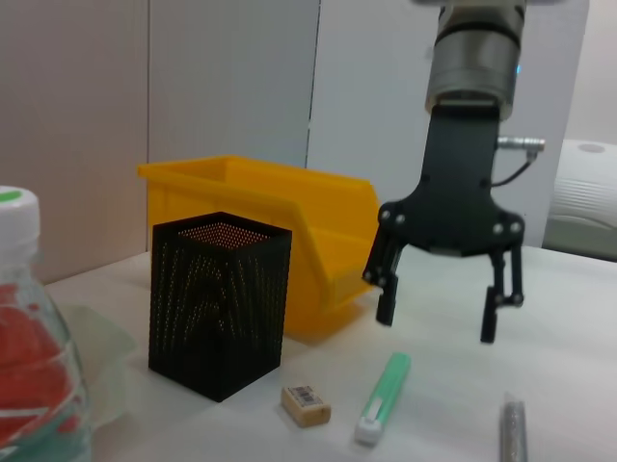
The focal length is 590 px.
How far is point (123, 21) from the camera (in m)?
0.60
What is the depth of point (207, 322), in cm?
39.2
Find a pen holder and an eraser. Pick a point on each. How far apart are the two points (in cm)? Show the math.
Pen holder: pixel (219, 302), depth ≈ 38.3 cm
Eraser: pixel (307, 404), depth ≈ 38.5 cm
Difference across the image ≈ 8.8 cm
Depth difference = 38.5 - 38.3 = 0.2 cm
Straight-line distance = sqrt(difference across the image^2 + depth difference^2) = sqrt(8.8^2 + 0.2^2) = 8.8 cm
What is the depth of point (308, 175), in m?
0.61
